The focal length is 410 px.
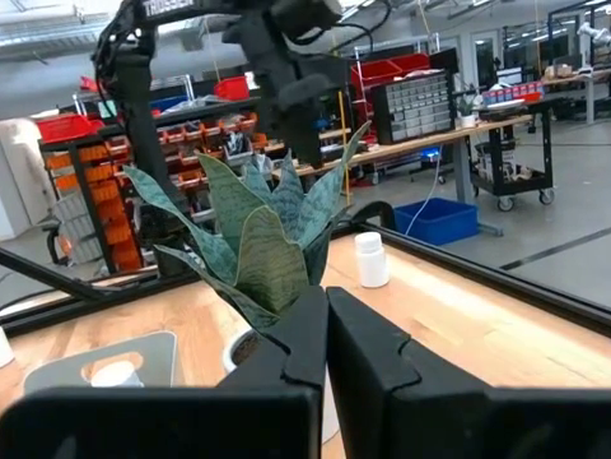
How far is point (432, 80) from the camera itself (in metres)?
2.653

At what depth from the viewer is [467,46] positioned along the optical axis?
4560 millimetres

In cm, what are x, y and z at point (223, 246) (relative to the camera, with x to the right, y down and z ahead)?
(-6.7, 1.4, 32.9)

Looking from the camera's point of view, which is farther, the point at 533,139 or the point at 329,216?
the point at 533,139

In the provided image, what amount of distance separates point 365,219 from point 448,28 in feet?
14.754

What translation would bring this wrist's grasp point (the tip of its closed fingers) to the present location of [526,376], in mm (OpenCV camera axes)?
(183, 106, 249)

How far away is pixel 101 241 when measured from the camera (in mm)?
2450

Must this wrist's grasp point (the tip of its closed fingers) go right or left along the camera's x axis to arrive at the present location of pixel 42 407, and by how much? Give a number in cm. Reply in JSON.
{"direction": "left", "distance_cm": 2.6}

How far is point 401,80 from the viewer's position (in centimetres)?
260.0

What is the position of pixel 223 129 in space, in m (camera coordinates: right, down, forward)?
(-0.450, -0.542, 2.207)

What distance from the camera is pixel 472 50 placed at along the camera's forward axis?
4570 mm

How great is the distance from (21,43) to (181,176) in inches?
135.83

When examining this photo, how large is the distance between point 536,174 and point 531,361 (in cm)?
320.5

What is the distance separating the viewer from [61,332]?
24.58 inches

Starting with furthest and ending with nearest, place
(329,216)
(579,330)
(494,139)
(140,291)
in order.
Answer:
(494,139)
(140,291)
(579,330)
(329,216)

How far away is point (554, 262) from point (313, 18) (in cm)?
238.9

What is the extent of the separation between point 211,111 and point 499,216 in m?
2.272

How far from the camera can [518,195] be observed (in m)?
3.542

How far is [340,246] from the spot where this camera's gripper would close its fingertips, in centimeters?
66.5

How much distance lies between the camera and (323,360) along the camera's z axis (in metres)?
0.067

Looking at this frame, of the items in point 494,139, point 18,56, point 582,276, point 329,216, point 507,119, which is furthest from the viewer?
point 18,56

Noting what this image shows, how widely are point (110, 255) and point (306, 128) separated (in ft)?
7.664

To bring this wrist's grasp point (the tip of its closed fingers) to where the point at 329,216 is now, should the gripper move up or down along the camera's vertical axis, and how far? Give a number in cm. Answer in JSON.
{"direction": "up", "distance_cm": 2.9}

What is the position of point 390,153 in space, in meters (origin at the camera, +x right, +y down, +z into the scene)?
(0.504, -0.457, 2.514)

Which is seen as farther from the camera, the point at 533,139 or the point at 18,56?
the point at 18,56

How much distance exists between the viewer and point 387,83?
8.466ft

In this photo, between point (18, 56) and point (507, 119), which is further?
point (18, 56)
